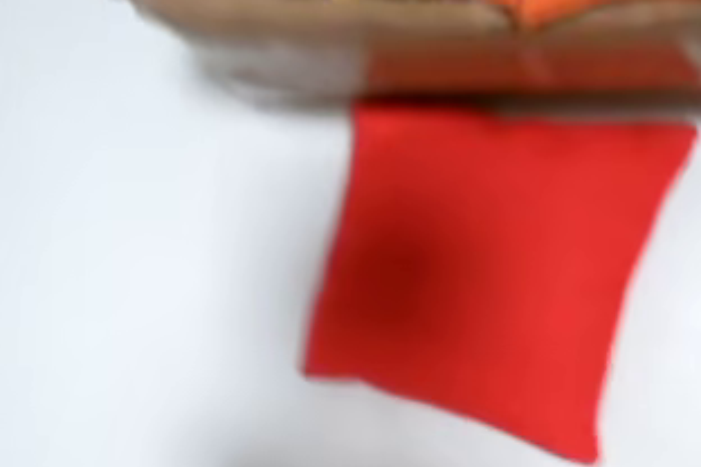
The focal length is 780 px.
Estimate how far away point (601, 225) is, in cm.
18.5
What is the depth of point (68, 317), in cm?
24.9
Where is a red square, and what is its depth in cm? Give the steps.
Location: (490, 236)
Edges: (440, 405), (526, 119)
Size in the image = √((526 − 440)² + (405 − 119)²) = 299 px
Actual size ≈ 7.4 cm
Depth = focal length × actual size ÷ size in the image = 780 × 7.4 ÷ 299 = 19.3 cm
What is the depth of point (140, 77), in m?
0.23
